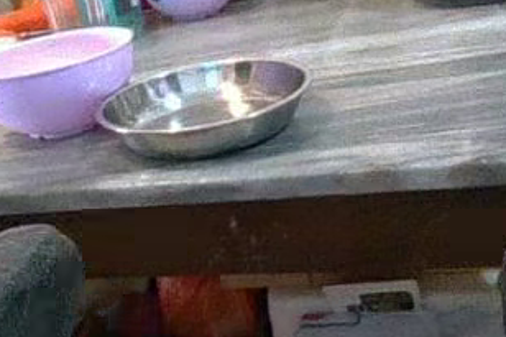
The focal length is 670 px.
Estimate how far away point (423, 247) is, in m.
0.392
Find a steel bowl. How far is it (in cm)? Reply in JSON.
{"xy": [204, 106], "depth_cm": 50.2}
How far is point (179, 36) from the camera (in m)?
0.764
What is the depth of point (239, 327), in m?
1.080
